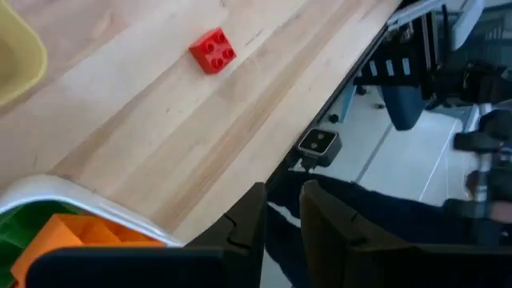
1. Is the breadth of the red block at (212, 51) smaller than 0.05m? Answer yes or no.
yes
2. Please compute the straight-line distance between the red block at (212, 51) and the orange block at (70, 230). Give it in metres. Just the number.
0.179
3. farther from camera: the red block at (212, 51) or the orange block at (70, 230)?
red block
